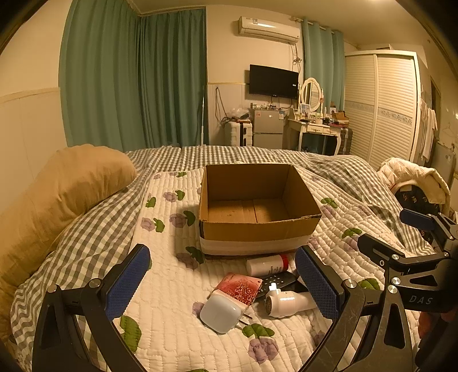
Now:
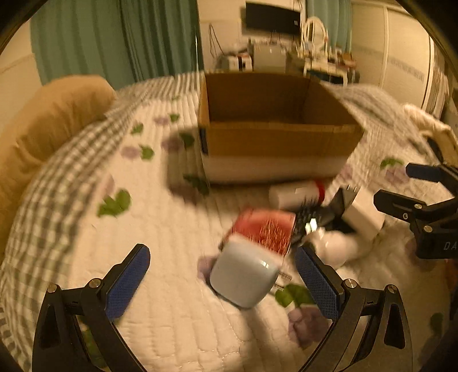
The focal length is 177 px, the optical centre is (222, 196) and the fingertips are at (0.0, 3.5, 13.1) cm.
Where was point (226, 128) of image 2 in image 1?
[218, 222]
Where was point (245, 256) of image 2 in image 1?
[222, 302]
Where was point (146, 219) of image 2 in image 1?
[161, 275]
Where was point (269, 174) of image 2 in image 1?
[247, 251]
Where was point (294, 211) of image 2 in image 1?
[262, 277]
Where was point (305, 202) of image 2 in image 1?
[272, 270]
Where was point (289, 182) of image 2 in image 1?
[261, 255]
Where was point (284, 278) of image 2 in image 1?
[250, 320]
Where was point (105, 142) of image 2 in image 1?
[128, 213]
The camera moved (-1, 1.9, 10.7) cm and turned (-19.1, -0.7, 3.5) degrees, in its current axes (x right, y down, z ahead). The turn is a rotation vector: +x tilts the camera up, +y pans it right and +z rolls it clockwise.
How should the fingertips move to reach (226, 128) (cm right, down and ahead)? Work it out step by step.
Same point in image 1: (218, 222)
Lens distortion: too large to triangulate
Depth by eye ≈ 16.4 cm
Right of the camera ≈ 0.5 cm
Down from the camera ≈ -6.6 cm
From the fingertips = (right, down, depth) − fingertips = (0.5, -6.6, 16.4) − (0.0, 3.5, 13.1) = (0.5, -10.1, 3.3) cm
Between the fingers? no
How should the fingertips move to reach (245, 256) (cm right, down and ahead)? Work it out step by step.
Same point in image 1: (222, 302)
Lens distortion: too large to triangulate
Depth by eye ≈ 12.7 cm
Right of the camera ≈ 1.7 cm
Down from the camera ≈ 4.6 cm
From the fingertips = (right, down, depth) − fingertips = (1.7, 4.6, 12.7) − (0.0, 3.5, 13.1) = (1.7, 1.1, -0.4) cm
Between the fingers? yes
